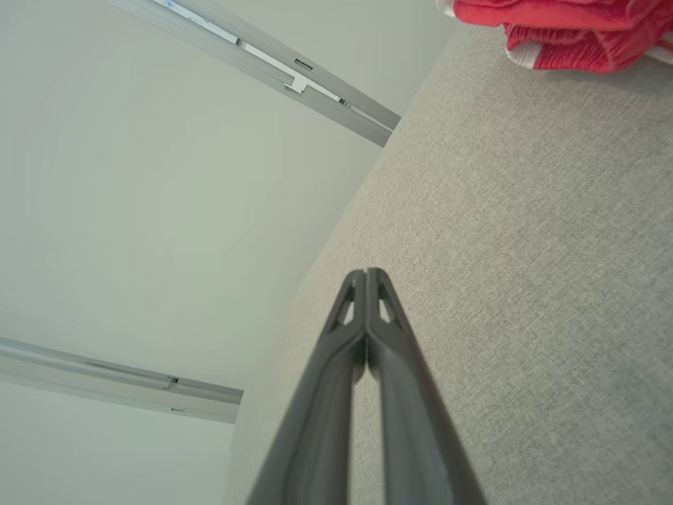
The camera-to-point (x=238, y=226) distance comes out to 819 millimetres.
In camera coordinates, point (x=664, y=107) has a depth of 137 millimetres.
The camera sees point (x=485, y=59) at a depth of 276 millimetres.
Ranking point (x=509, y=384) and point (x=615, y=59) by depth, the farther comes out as point (x=509, y=384).
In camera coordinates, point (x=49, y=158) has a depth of 689 millimetres.
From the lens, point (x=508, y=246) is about 189 millimetres away.
